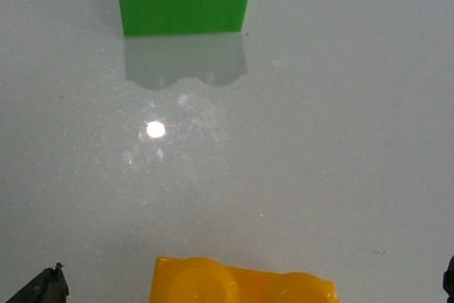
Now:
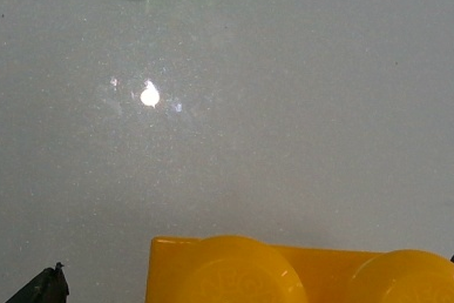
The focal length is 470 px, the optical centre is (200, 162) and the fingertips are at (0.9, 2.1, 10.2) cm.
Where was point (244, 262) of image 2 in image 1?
[206, 271]
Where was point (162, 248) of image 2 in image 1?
[162, 263]
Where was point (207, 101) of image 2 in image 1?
[198, 165]
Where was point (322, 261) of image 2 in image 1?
[254, 276]
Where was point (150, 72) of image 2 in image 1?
[160, 142]
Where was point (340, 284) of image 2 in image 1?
[261, 289]
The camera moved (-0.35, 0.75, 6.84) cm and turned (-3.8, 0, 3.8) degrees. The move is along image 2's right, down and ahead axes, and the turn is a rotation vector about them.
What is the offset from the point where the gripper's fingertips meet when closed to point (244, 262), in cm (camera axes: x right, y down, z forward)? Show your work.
Match in image 1: (206, 271)
Lens distortion: small
Without the rotation = (206, 271) rotated by (3.8, 0, -3.8) degrees = (212, 238)
Shift in x = 212 − 244 = -32 px
Pixels from centre = 212 − 200 = 12 px
Depth = (focal length × move right − pixels from centre × move ahead) ÷ shift = (470 × (-0.35) − 12 × 6.84) ÷ (-32) = (-164.5 − 82.08) ÷ (-32) = -246.58 ÷ (-32) = 7.7 cm
Right of the camera = (x − centre x) × depth ÷ focal length = (244 − 200) × 7.7 ÷ 470 = 0.7 cm
Down from the camera = (y − centre y) × depth ÷ focal length = (262 − 162) × 7.7 ÷ 470 = 1.6 cm
Offset = (right, down, depth) − fingertips = (0.7, 1.6, 7.7) − (0.9, 2.1, 10.2) = (-0.2, -0.5, -2.5) cm
Would the fingertips close on that exact spot? maybe
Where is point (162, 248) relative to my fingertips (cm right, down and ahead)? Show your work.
Match in image 1: (162, 263)
Lens distortion: small
Without the rotation = (162, 263) rotated by (3.8, 0, -3.8) degrees = (168, 233)
Shift in y = 233 − 248 = -15 px
Pixels from centre = 233 − 162 = 71 px
Depth = (focal length × move down − pixels from centre × move ahead) ÷ shift = (470 × 0.75 − 71 × 6.84) ÷ (-15) = (352.5 − 485.64) ÷ (-15) = -133.14 ÷ (-15) = 8.9 cm
Right of the camera = (x − centre x) × depth ÷ focal length = (162 − 200) × 8.9 ÷ 470 = -0.7 cm
Down from the camera = (y − centre y) × depth ÷ focal length = (248 − 162) × 8.9 ÷ 470 = 1.6 cm
Offset = (right, down, depth) − fingertips = (-0.7, 1.6, 8.9) − (0.9, 2.1, 10.2) = (-1.6, -0.5, -1.3) cm
Would the fingertips close on that exact spot? maybe
